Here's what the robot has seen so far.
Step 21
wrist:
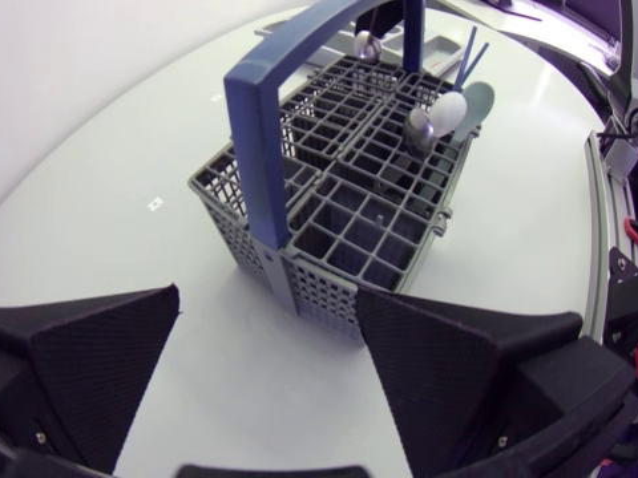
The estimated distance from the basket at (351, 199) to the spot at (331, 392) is fifteen centimetres.
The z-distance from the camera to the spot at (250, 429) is twenty centimetres.
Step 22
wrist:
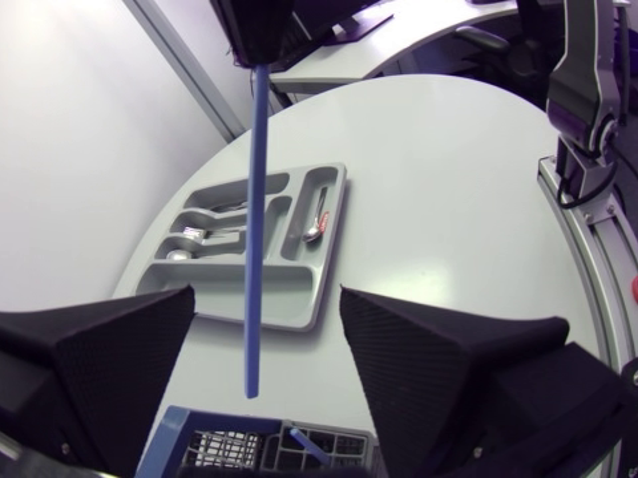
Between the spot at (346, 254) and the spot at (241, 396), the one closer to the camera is the spot at (241, 396).
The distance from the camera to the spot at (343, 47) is one hundred four centimetres.
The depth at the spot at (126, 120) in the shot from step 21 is forty-four centimetres.
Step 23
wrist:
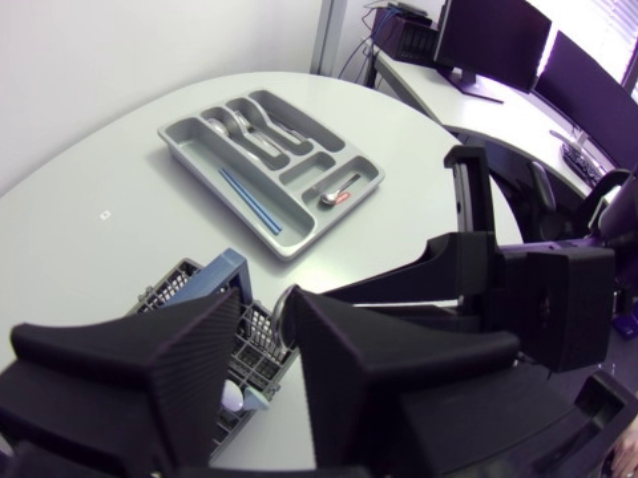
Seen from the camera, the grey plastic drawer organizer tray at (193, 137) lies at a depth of fifty-five centimetres.
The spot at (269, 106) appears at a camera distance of sixty-five centimetres.
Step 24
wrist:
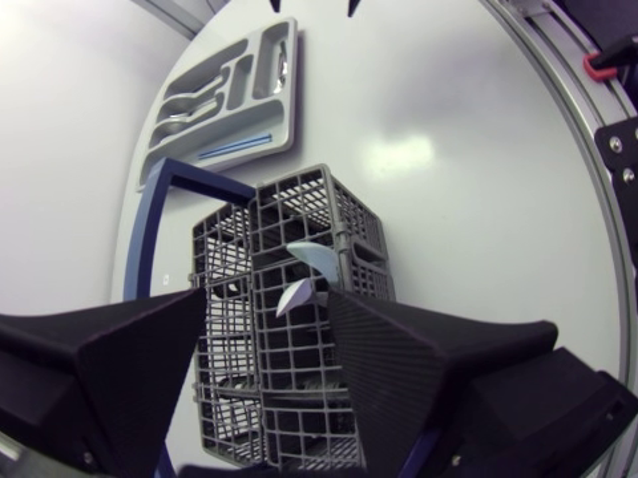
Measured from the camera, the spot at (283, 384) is nineteen centimetres away.
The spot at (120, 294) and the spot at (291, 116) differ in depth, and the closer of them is the spot at (291, 116).
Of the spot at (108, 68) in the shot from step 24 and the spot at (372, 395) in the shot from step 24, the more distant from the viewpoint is the spot at (108, 68) in the shot from step 24.
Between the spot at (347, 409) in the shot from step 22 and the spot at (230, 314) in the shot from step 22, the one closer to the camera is the spot at (347, 409) in the shot from step 22.
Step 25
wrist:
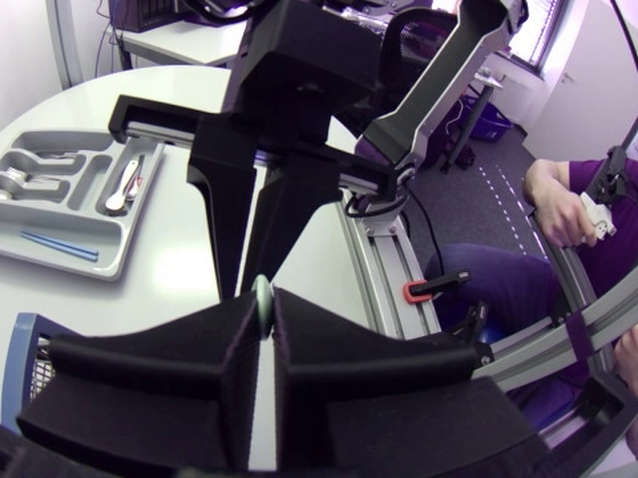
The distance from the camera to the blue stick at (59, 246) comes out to thirty-two centimetres.
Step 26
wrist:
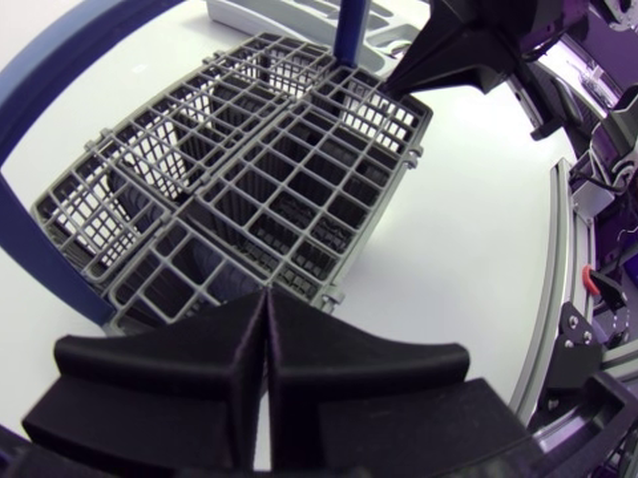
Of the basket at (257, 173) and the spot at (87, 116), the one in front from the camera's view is the basket at (257, 173).
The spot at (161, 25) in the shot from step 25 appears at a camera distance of ninety-one centimetres.
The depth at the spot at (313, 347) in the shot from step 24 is eighteen centimetres.
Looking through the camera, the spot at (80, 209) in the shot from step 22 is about fifty-six centimetres away.
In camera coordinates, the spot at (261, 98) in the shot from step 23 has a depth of sixty-four centimetres.
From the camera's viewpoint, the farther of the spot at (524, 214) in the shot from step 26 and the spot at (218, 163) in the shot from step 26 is the spot at (524, 214) in the shot from step 26.
